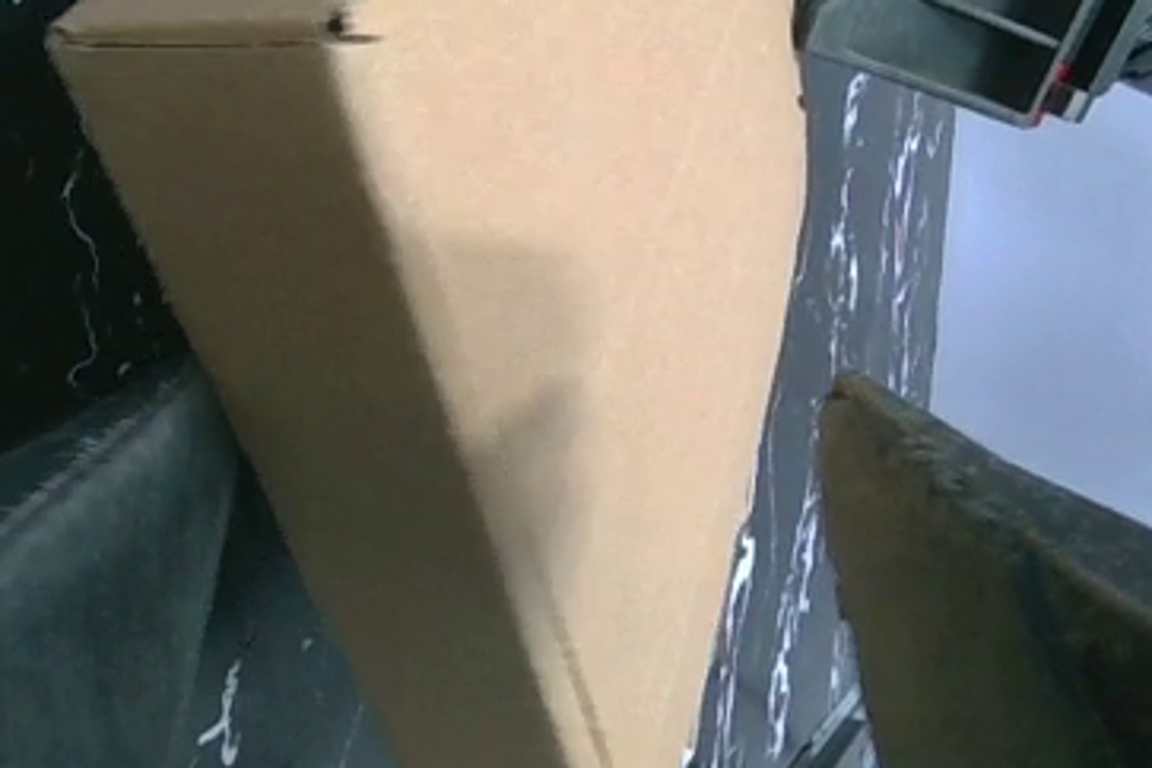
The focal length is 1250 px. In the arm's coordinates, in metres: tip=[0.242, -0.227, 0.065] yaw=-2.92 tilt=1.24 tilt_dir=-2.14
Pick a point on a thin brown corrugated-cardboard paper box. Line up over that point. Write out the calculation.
Thin brown corrugated-cardboard paper box: pixel (439, 103)
Spot straight below the gripper: (509, 387)
Offset right in the picture ≈ -0.017 m
Offset up in the picture ≈ 0.035 m
Picture right, in the arm's axes = (cos(yaw), sin(yaw)) = (cos(-2.92), sin(-2.92)) = (-0.976, -0.220)
Picture up, in the arm's axes = (-sin(yaw), cos(yaw)) = (0.220, -0.976)
Move = offset right × picture right + offset up × picture up = -0.017 × (-0.976, -0.220) + 0.035 × (0.220, -0.976) = (0.024, -0.030) m
Target = tip + move = (0.242, -0.227) + (0.024, -0.030) = (0.266, -0.257) m
Length of the move = √(0.024² + (-0.030)²) = 0.038 m
Lined up before the move (within 0.02 m)? 0.038 ≥ 0.02, so no
